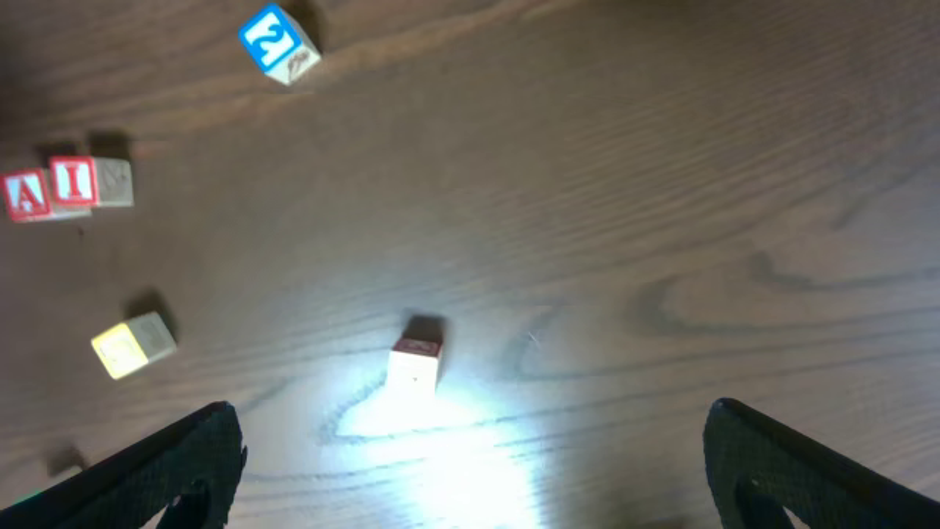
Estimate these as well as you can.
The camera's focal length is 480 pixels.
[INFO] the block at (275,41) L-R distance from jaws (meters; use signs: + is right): -0.112
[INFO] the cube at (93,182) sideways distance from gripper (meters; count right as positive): -0.235
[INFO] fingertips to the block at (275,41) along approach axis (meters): 0.230
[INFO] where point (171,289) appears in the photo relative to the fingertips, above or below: above
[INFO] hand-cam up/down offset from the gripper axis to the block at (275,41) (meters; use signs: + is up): 0.073
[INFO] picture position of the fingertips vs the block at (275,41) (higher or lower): lower
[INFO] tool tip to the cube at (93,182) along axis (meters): 0.217
